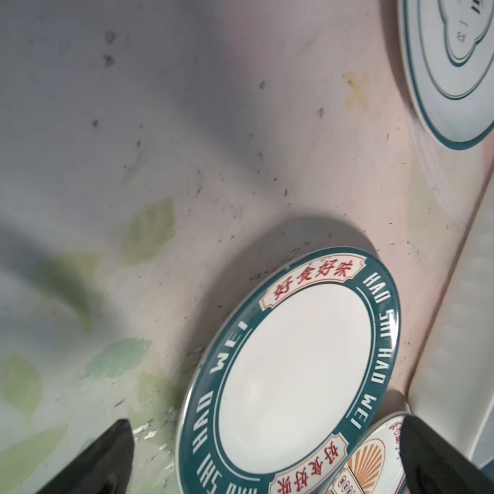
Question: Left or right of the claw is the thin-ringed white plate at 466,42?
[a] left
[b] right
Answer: b

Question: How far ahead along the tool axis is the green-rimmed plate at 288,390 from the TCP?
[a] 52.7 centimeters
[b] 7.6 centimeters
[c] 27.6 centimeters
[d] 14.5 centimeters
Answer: b

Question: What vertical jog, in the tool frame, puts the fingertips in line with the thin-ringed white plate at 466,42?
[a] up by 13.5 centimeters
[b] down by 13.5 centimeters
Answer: a

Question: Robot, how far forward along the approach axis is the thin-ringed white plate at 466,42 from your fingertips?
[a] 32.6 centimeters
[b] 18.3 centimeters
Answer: b

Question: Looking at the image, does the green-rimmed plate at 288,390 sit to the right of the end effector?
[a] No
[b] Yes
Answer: b

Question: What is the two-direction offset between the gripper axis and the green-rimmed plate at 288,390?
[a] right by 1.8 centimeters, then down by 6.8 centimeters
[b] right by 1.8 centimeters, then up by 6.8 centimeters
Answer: a

